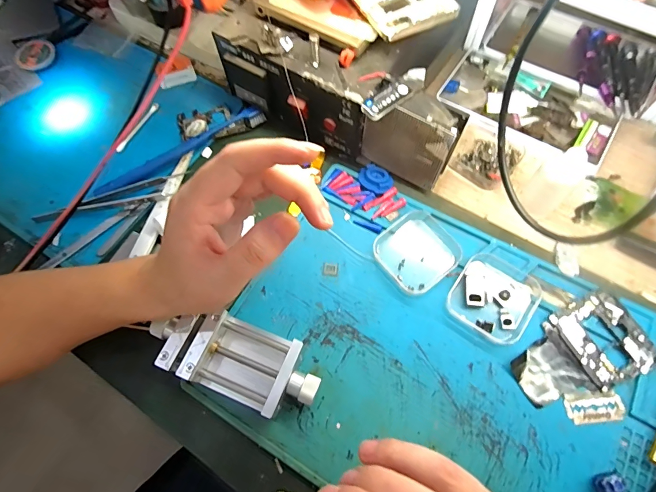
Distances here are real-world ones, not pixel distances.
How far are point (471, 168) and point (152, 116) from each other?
348 mm

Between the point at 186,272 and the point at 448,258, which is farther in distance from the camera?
the point at 448,258

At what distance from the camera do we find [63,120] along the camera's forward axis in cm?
43.1

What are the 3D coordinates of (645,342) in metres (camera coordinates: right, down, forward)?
(0.253, 0.077, 0.298)

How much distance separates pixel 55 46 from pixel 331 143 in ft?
1.22

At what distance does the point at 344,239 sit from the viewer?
1.161 ft

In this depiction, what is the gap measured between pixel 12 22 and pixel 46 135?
0.648 ft

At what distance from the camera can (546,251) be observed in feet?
1.12

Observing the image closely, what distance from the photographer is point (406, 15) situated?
1.031 ft

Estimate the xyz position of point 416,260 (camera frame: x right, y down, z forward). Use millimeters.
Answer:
(79, 13, 337)

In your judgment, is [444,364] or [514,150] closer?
[444,364]

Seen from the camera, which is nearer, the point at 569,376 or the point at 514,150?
the point at 569,376

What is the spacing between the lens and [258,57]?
0.34 meters

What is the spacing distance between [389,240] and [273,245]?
0.16 meters

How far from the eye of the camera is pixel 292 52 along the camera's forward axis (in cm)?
33.6

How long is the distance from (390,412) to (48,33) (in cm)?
59.9

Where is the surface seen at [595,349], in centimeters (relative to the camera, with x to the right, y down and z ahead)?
(21.4, 8.2, 29.9)

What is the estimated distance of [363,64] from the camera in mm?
328

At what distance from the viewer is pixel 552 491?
26.5 centimetres

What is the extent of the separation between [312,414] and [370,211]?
18.4cm

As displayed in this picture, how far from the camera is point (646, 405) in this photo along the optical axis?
0.28m

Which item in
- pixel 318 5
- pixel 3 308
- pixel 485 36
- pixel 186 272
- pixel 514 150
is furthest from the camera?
pixel 485 36

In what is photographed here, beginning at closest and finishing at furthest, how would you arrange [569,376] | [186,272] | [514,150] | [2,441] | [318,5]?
[186,272], [569,376], [318,5], [514,150], [2,441]
